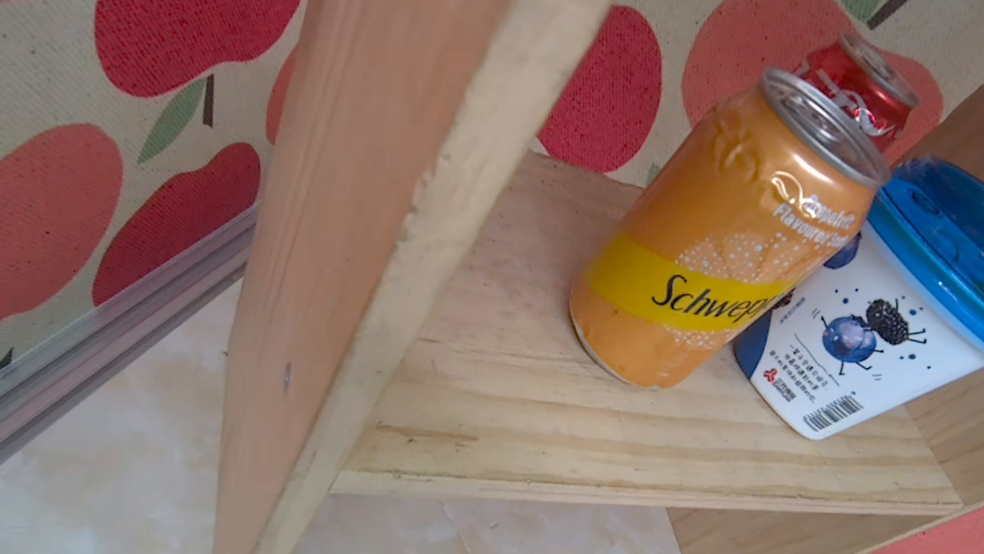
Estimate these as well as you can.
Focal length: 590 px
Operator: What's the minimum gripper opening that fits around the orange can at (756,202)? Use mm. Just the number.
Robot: 62
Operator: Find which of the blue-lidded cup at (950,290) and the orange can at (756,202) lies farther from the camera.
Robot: blue-lidded cup
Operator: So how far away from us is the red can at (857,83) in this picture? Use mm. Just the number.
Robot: 307
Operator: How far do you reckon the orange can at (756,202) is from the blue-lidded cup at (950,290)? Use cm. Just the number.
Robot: 10.6
